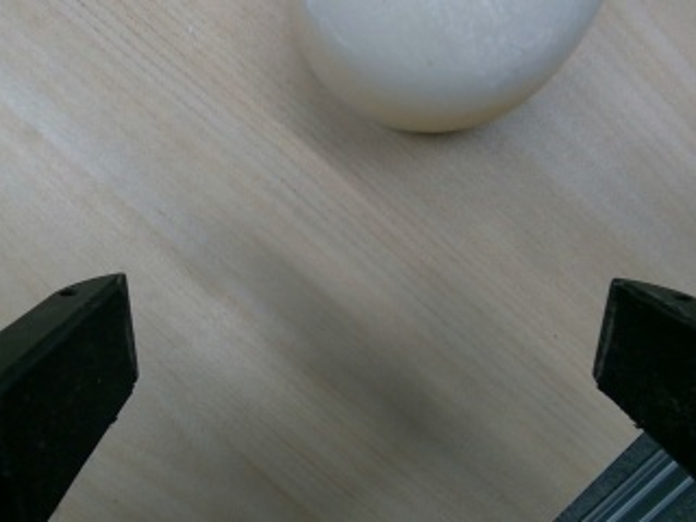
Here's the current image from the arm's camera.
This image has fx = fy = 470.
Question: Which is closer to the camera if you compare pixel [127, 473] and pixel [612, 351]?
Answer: Pixel [612, 351]

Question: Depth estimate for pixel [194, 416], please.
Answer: 140mm

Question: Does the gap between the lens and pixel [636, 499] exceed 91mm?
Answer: Yes

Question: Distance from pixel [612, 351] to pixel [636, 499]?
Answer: 90mm

